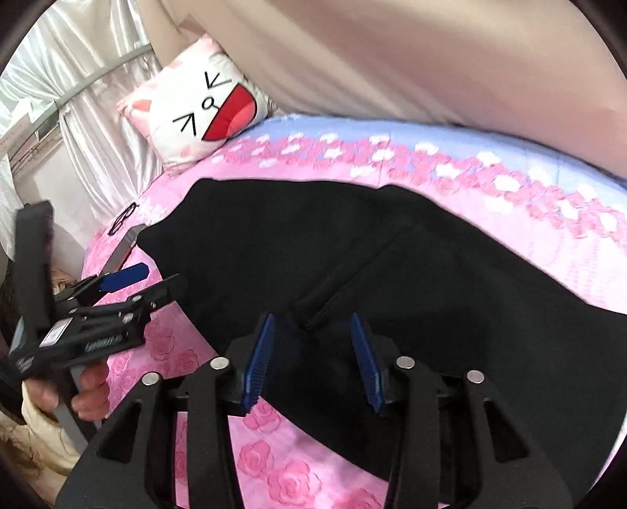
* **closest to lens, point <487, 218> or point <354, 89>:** point <487, 218>
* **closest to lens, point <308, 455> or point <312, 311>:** point <308, 455>
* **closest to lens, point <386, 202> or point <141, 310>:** point <141, 310>
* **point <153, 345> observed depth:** 21 cm
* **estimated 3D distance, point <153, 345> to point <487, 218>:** 39 cm
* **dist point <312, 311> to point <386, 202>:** 13 cm
